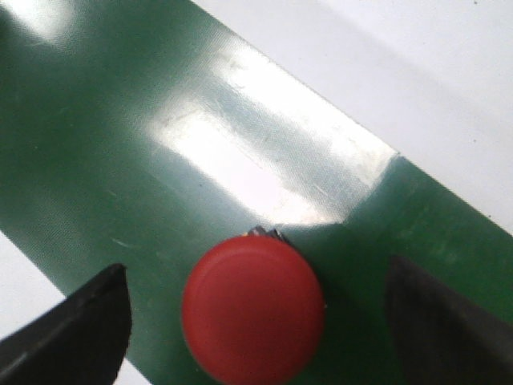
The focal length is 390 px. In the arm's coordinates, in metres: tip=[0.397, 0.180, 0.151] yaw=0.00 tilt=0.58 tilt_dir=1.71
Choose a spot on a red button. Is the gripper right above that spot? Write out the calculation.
Red button: at (253, 302)
Going straight down, the gripper lands at: (265, 290)
Gap right in the picture ≈ -0.004 m
Gap up in the picture ≈ -0.003 m
Picture right, in the arm's axes = (cos(yaw), sin(yaw)) = (cos(0.00), sin(0.00)) = (1.000, 0.000)
Picture up, in the arm's axes = (-sin(yaw), cos(yaw)) = (0.000, 1.000)
Move = gap right × picture right + gap up × picture up = -0.004 × (1.000, 0.000) + (-0.003) × (0.000, 1.000) = (-0.004, -0.003) m
New position = tip + move = (0.397, 0.180) + (-0.004, -0.003) = (0.393, 0.177) m
Length of the move = √((-0.004)² + (-0.003)²) = 0.005 m
Lined up (within 0.02 m)? 0.005 < 0.02, so yes
